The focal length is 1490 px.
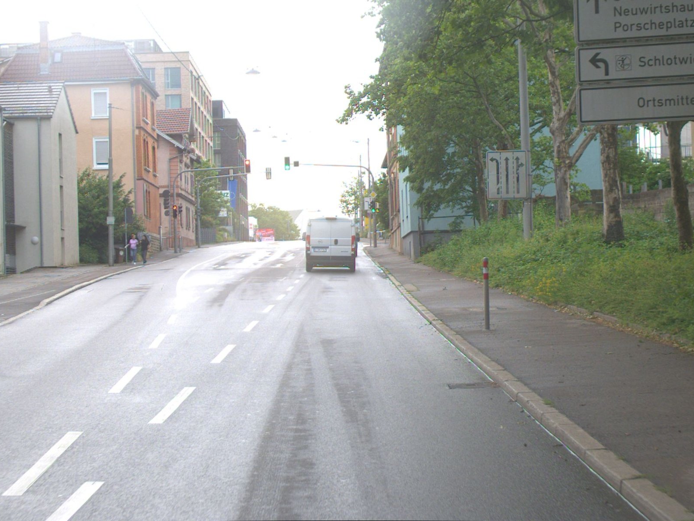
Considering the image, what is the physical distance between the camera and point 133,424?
1228cm

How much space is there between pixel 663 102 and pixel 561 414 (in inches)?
302

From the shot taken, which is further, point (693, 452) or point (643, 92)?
point (643, 92)

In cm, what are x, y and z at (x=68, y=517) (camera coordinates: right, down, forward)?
(-153, 140, 818)

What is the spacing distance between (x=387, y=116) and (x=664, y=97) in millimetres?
44354

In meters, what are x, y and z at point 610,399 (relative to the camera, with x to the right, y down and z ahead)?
(2.29, 1.19, 12.92)

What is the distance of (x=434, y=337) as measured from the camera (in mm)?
22224

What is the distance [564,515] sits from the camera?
828cm

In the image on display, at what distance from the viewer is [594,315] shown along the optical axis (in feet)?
79.4

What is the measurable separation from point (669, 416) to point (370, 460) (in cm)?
276

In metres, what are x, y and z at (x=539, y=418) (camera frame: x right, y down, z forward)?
(1.61, 1.32, 12.46)

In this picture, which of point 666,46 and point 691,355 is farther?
point 666,46

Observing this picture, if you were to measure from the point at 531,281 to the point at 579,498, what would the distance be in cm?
2287

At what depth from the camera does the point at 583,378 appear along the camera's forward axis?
14794mm

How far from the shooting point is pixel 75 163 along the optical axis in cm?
7861

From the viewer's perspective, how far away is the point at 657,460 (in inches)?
376

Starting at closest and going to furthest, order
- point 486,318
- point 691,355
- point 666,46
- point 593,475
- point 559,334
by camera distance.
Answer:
point 593,475
point 691,355
point 666,46
point 559,334
point 486,318

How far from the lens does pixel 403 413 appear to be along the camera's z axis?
13.2m

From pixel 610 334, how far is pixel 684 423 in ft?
29.6

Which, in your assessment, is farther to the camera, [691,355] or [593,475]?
[691,355]

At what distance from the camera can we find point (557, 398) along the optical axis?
13.3 meters

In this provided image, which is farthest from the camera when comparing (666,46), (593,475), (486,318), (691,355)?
(486,318)

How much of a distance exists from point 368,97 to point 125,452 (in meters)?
53.3
